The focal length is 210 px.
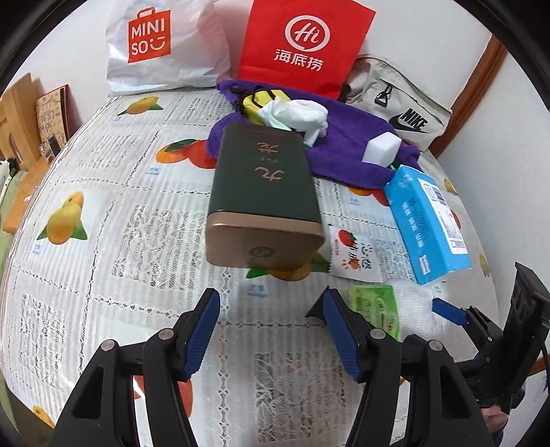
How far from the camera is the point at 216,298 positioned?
0.370 feet

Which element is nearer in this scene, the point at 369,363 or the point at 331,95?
the point at 369,363

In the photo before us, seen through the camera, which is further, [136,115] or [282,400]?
[136,115]

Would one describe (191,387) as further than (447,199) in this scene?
No

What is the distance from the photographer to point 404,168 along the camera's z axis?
236 mm

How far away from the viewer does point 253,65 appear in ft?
1.045

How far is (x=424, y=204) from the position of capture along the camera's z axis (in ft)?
0.684

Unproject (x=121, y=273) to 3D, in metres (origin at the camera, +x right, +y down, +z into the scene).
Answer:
(-0.125, 0.029, 0.142)

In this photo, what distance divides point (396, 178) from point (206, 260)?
0.868 feet

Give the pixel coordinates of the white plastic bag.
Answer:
(165, 45)

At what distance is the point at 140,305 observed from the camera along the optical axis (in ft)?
0.444

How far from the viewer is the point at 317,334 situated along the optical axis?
0.533 ft

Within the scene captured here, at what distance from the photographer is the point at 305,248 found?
0.151 m

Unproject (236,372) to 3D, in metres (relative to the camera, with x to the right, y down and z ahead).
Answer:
(-0.026, 0.097, 0.131)

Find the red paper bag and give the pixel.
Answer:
(303, 41)

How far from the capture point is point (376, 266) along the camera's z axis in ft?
0.678

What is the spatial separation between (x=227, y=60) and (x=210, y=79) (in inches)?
2.61

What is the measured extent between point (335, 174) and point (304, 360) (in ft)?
0.679

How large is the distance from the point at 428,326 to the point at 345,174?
21.9cm

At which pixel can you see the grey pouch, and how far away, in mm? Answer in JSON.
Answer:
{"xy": [408, 120], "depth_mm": 382}
